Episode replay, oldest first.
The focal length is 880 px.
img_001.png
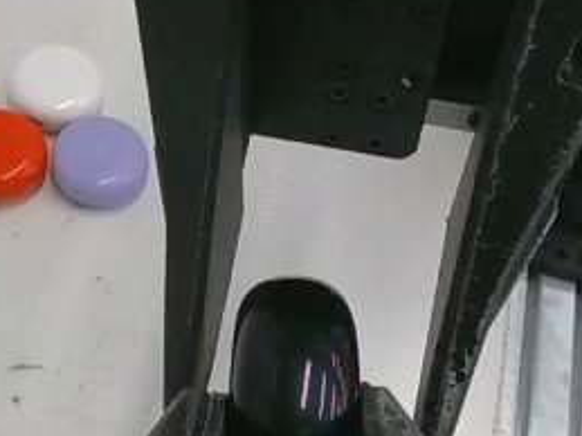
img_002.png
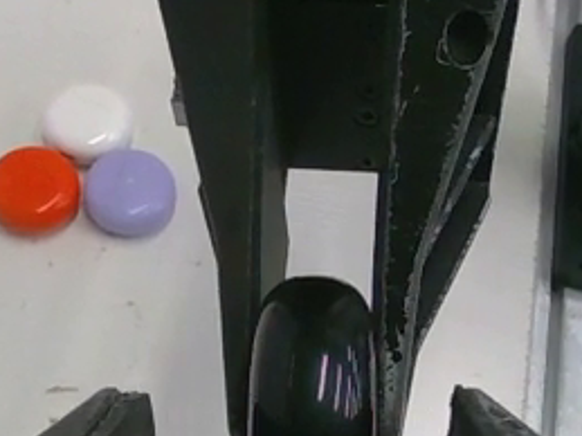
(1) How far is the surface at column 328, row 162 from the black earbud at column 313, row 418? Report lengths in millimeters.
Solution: 92 mm
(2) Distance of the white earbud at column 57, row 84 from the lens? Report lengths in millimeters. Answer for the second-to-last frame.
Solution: 465 mm
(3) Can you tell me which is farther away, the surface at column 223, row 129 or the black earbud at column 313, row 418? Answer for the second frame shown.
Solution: the surface at column 223, row 129
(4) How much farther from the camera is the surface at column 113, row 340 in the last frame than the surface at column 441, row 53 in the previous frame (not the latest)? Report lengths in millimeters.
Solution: 264 mm
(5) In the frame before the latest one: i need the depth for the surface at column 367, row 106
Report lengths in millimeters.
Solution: 196 mm
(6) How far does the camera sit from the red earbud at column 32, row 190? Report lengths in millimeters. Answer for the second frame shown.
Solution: 461 mm
